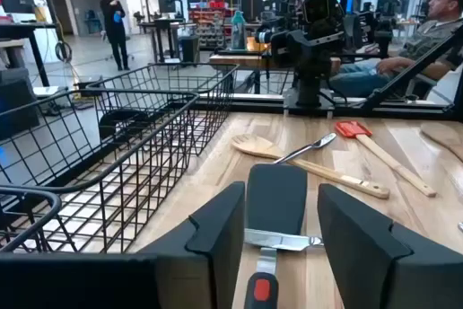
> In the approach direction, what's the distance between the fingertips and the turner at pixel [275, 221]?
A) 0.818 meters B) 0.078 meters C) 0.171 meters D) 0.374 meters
C) 0.171 meters
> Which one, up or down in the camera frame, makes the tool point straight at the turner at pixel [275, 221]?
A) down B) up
A) down
